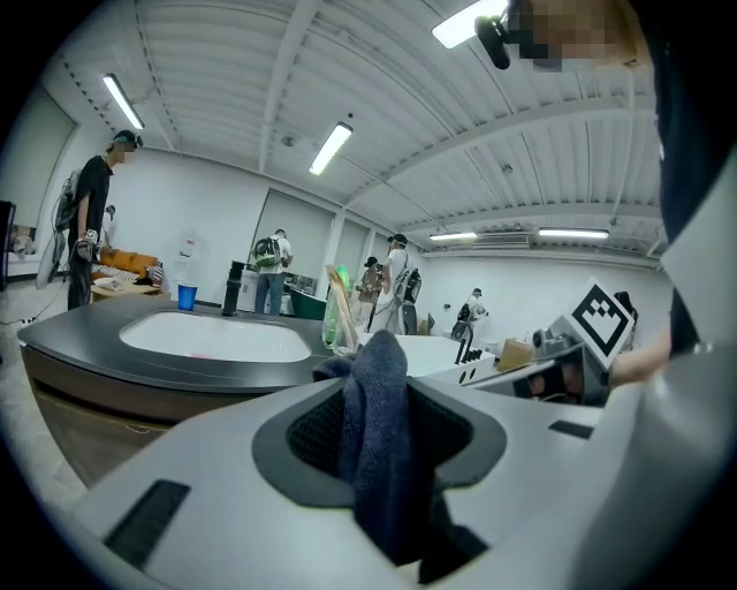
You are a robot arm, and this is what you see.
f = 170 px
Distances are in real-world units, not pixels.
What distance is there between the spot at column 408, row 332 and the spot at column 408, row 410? 197.5 centimetres
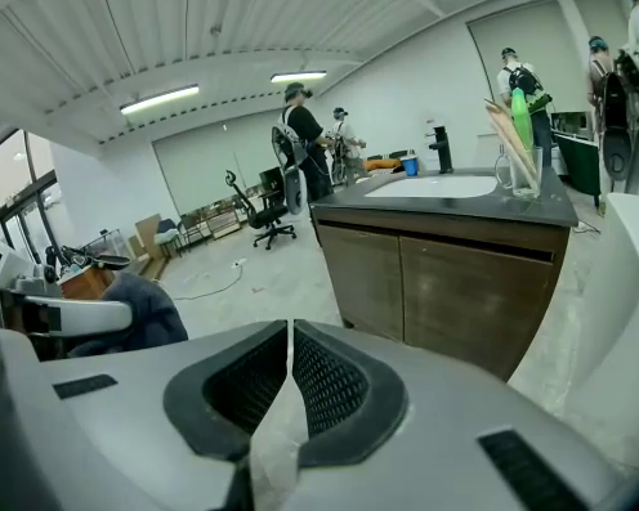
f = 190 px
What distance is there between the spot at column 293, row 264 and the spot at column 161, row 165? 380.9 centimetres
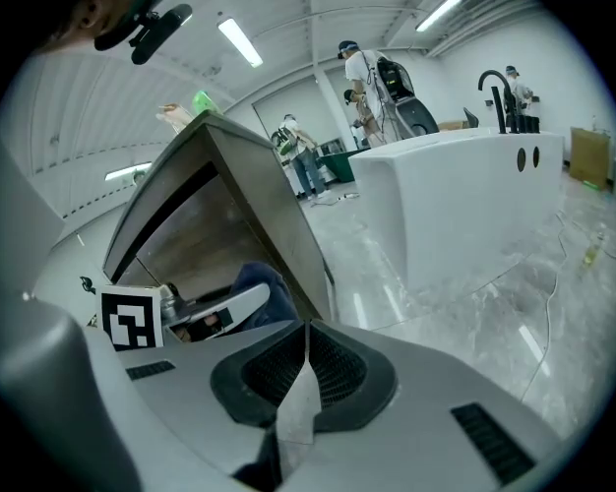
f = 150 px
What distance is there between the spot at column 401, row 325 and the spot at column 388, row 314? 7.6 centimetres
